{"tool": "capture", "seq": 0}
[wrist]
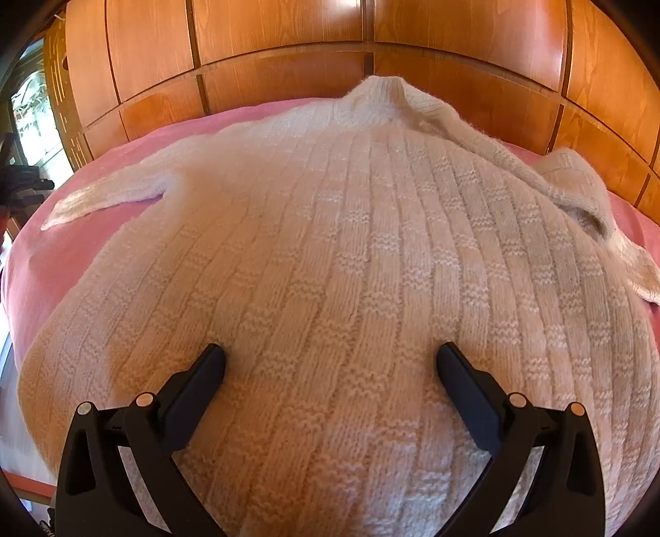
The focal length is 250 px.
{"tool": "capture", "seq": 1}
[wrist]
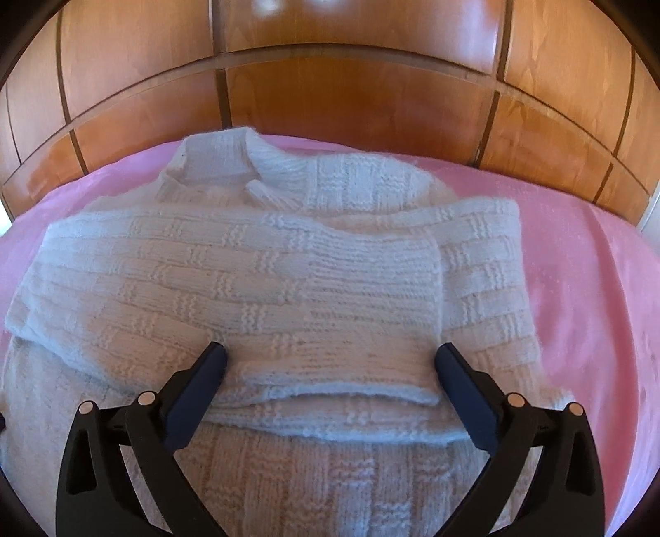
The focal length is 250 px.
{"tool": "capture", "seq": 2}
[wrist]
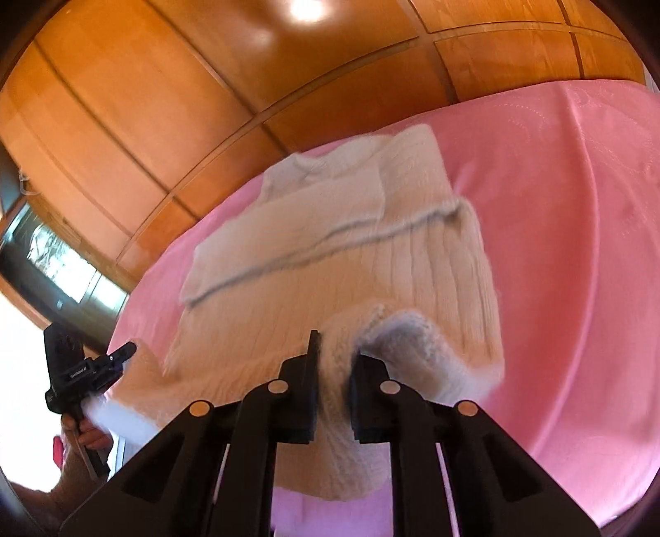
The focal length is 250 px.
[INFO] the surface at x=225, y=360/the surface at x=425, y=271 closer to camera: surface at x=425, y=271
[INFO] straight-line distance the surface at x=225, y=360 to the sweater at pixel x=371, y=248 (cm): 20.0
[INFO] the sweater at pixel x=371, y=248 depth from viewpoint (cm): 22.5
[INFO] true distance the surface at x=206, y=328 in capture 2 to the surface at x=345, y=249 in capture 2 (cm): 22.2
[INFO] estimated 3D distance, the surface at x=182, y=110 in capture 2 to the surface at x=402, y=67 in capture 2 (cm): 48.7
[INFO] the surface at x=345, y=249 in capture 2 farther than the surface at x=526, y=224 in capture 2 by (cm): 8.3
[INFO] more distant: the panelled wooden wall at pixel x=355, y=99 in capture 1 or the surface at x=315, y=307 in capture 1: panelled wooden wall at pixel x=355, y=99 in capture 1
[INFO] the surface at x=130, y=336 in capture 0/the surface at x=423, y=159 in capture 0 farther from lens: surface at x=423, y=159 in capture 0
